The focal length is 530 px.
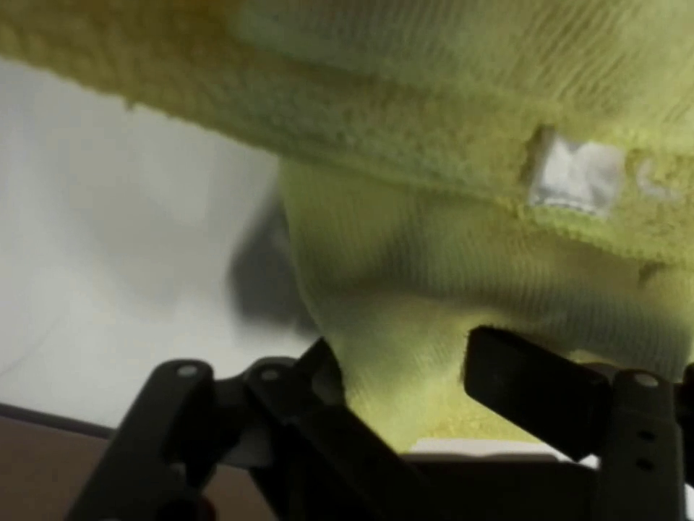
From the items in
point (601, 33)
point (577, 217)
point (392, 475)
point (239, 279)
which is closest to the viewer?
point (392, 475)

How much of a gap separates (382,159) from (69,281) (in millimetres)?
102

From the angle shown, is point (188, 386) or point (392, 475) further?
point (188, 386)

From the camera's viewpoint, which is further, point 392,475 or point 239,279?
point 239,279

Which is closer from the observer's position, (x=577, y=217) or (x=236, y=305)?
(x=577, y=217)

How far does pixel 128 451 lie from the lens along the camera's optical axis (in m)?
0.092

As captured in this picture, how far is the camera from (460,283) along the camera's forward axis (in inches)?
5.32

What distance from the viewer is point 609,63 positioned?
112 mm

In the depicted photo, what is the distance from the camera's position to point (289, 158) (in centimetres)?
12.4

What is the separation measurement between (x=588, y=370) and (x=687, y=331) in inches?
1.24

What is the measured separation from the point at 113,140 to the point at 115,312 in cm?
6.1

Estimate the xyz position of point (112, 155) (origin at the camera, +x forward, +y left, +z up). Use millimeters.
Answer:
(129, 59, 26)

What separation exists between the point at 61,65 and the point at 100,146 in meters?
0.022

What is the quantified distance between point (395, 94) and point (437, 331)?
61 mm

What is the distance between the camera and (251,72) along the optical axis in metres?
0.113

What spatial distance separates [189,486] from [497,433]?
0.359 feet

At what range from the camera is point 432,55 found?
0.113 m

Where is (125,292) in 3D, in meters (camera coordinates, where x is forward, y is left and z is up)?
(0.158, 0.068, -0.010)

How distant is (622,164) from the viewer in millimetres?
124

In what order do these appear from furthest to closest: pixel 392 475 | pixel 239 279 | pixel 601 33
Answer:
pixel 239 279, pixel 601 33, pixel 392 475

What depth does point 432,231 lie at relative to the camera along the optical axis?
13.1 centimetres

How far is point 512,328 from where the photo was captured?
0.468 ft

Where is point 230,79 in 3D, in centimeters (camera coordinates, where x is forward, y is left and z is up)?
(11.3, 2.5, 3.9)
